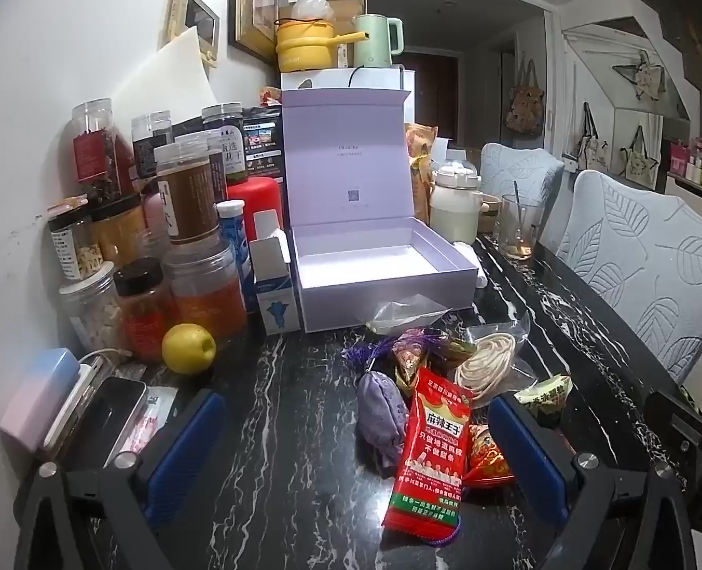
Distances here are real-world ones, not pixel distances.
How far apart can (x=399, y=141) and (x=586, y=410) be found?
516 millimetres

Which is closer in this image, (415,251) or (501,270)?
(501,270)

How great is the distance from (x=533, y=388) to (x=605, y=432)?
0.366ft

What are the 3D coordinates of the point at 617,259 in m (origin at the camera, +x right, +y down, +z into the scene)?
(0.503, -0.057, 0.446)

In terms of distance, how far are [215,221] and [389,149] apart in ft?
1.178

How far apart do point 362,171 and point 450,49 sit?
385.0cm

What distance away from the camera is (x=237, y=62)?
2.531 ft

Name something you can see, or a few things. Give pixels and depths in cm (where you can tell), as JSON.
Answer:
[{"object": "long red snack bag", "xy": [430, 447], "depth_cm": 19.7}, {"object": "purple pouch", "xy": [381, 418], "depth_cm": 20.6}, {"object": "yellow apple", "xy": [188, 348], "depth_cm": 27.9}, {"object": "glass", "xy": [518, 226]}, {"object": "white jug", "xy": [455, 205], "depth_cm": 53.4}, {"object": "black marble table", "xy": [277, 468], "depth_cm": 21.3}]

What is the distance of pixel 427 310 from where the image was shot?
332 millimetres

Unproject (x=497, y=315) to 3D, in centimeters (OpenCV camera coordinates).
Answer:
(19.4, 3.8, 39.0)

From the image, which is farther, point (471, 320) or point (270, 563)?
point (471, 320)

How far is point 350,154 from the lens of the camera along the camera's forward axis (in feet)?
1.738

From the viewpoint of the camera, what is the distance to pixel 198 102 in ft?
1.772

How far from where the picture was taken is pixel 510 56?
227.1 cm

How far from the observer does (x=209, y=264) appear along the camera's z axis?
30.1 centimetres

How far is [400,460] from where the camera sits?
7.52 inches

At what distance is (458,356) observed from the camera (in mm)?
259

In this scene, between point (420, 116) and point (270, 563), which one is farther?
point (420, 116)
